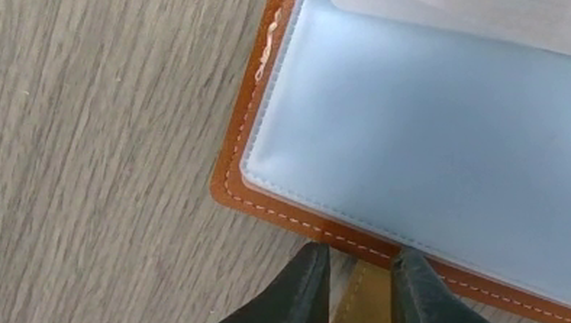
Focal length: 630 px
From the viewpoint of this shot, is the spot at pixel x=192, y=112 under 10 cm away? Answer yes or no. No
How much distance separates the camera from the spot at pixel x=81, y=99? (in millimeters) 149 mm
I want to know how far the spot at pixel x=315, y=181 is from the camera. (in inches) 5.5 in
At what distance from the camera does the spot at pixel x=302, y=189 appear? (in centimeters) 14.0 cm
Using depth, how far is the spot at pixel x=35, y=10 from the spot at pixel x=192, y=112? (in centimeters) 3.8 cm
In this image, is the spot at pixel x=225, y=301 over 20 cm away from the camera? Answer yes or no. No
